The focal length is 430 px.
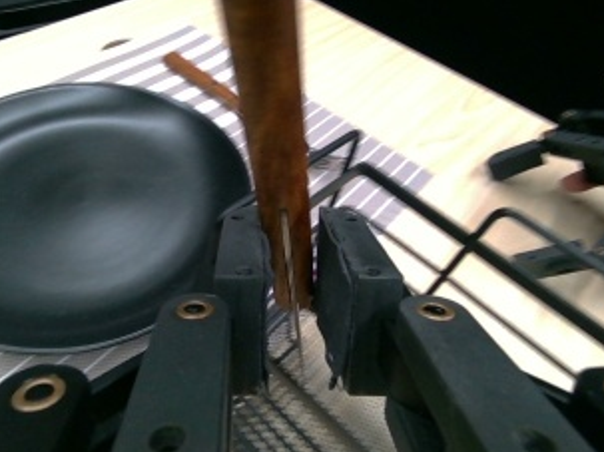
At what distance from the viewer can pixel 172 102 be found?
1.015 ft

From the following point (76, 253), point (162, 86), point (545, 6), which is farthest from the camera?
point (545, 6)

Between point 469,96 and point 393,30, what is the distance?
20.6 cm

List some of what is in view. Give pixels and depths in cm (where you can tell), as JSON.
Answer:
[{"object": "wooden-handled fork", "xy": [202, 78], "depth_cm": 36.7}, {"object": "black wire caddy", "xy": [469, 243]}, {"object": "wooden-handled utensil", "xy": [268, 112]}, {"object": "black plate", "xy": [52, 202], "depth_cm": 26.0}]

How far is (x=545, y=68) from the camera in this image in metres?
0.54

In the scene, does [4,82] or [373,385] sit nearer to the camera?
[373,385]

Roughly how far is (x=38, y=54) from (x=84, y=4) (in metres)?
0.65

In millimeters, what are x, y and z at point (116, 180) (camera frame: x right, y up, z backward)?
(-126, 31, -281)

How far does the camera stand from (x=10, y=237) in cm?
23.9

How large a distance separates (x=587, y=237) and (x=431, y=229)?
12.2cm

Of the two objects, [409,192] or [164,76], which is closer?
[409,192]

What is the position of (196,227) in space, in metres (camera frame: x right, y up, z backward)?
(-0.068, -0.001, -0.269)

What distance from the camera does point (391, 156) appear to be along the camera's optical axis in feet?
1.22

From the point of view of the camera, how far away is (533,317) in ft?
1.00

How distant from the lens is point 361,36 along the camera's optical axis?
489mm

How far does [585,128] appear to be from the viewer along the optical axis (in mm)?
340

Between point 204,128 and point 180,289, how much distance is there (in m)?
0.13

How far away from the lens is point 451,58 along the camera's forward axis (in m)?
0.59
